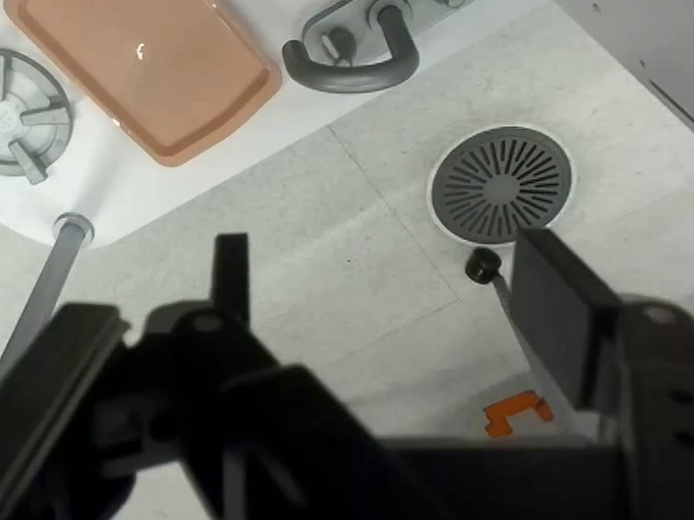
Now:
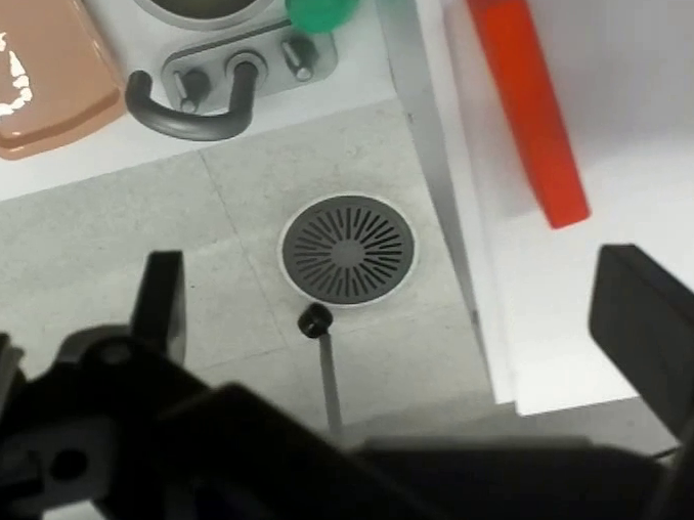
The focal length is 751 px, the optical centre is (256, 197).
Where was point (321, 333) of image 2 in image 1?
[493, 276]
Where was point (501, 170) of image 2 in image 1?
out of view
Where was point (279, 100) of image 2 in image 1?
[435, 33]
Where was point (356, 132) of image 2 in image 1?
[481, 63]
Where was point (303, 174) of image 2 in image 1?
[435, 120]
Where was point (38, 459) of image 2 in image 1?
on the gripper
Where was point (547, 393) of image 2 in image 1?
out of view
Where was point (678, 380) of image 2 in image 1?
on the gripper
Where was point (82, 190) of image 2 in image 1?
[218, 192]
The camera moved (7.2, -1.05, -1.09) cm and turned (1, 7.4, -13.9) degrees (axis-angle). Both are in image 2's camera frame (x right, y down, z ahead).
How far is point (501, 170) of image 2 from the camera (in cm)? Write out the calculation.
Same point in image 1: out of view, so can't triangulate
Depth ≈ 29.8 cm
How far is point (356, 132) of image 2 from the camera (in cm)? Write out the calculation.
Same point in image 1: (481, 63)
Lens distortion: small
With the camera's turn undone = (481, 63) rotated by (-1, -7.4, 13.9) degrees = (402, 125)
Shift in x = 402 − 356 = 46 px
Pixels from centre = 402 − 256 = 146 px
Depth = (focal length × move right − pixels from centre × move ahead) / shift = (751 × 7.2 − 146 × (-1.09)) / 46 = (5407.2 − (-159.14)) / 46 = 5566.34 / 46 = 121.0 cm
